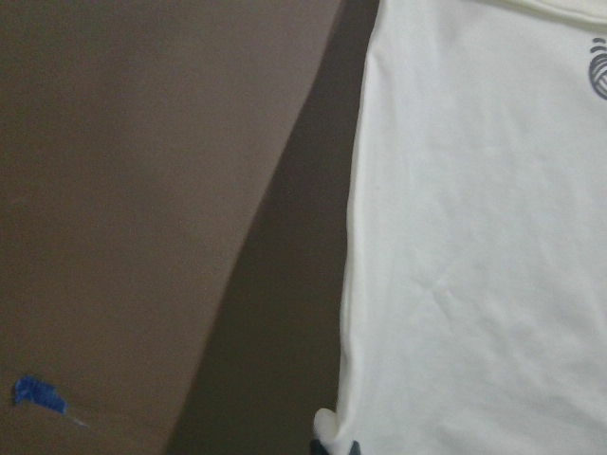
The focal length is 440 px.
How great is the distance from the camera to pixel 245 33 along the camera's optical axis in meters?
0.232

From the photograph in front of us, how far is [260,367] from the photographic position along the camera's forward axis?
0.216m

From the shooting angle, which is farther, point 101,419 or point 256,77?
point 256,77

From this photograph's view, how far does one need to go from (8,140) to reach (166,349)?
12.5 centimetres

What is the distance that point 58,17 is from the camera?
219 millimetres

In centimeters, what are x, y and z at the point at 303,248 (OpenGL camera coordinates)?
(0.0, -1.0, -22.5)

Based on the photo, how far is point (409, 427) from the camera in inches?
8.71

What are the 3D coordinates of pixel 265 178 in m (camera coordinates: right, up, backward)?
(-0.020, 0.026, -0.226)

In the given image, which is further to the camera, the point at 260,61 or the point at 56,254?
the point at 260,61

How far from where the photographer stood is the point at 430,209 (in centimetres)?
23.5

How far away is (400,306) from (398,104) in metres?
0.108

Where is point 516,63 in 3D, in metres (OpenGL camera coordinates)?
(0.122, 0.096, -0.252)

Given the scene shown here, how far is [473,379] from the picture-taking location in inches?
9.00

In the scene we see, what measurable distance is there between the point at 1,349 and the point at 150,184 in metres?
0.100

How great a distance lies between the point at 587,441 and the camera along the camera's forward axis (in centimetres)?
23.5

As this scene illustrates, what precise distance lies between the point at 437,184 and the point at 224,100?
121 millimetres

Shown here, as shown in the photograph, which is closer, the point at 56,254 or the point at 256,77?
the point at 56,254

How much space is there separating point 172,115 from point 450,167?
14.9 centimetres

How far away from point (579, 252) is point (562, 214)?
23 millimetres

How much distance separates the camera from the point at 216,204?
0.221 meters

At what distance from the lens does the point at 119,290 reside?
210 millimetres
